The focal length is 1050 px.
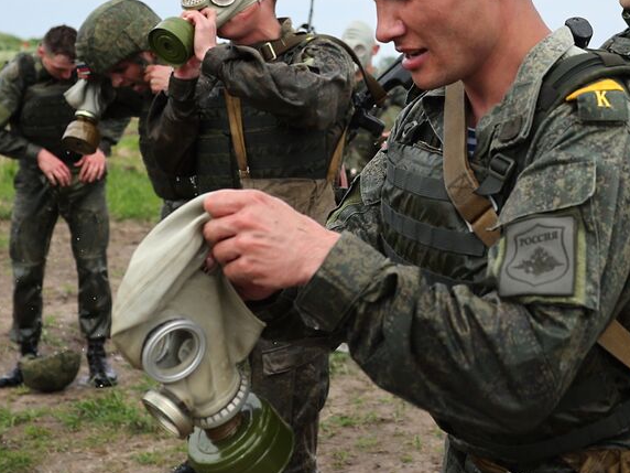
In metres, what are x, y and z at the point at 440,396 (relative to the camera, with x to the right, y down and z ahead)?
(0.21, 0.28, 1.82)

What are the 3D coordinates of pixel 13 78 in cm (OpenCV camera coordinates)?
(-221, -115, 759)

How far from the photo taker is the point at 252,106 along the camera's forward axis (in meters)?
4.43

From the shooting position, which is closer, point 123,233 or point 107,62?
point 107,62

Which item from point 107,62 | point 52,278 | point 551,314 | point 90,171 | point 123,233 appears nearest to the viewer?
point 551,314

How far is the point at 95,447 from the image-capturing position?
6.19m

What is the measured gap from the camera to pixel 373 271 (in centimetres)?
182

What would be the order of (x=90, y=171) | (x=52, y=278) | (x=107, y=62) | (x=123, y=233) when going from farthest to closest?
(x=123, y=233) > (x=52, y=278) > (x=90, y=171) > (x=107, y=62)

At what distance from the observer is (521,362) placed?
1.74m

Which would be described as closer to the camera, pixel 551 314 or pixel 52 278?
pixel 551 314

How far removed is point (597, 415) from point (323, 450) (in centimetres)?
426

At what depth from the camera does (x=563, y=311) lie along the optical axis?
1.75m

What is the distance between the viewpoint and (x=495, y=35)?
2161 mm

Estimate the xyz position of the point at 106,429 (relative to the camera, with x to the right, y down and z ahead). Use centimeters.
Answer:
(-130, 120, 647)

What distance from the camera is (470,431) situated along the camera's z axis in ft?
7.03

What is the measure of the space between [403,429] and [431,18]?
478 centimetres

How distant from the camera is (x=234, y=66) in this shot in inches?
166

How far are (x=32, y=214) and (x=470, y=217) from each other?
6.00 m

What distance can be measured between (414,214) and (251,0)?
2441 millimetres

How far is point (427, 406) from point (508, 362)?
7.4 inches

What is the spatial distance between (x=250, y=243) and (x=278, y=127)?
2.79 m

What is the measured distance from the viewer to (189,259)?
190 cm

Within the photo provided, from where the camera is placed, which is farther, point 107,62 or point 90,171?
point 90,171
